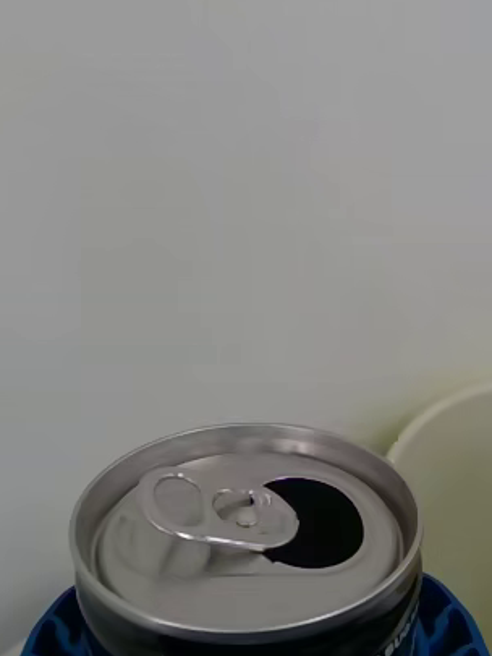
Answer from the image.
**Question:** Estimate the real-world distance between the point at column 88, row 245 and the point at column 190, row 222. Give it in mm. Leave out the unit.
**Answer:** 37

**Question:** Find the depth of the point at column 84, row 34. Give it in mm. Leave out the unit.
**Answer:** 188

**Question:** Where along the depth axis is the point at column 206, row 135, counting from the camera? Give it in mm. Leave out the unit.
**Answer:** 216

